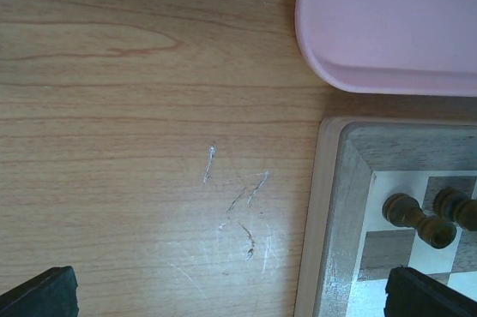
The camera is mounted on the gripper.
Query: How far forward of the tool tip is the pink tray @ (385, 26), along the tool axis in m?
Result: 0.11 m along the approach axis.
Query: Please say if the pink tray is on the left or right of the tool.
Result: Right, no doubt.
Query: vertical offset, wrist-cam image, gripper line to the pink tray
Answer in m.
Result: Just 0.07 m up.
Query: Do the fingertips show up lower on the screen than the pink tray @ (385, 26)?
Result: Yes.
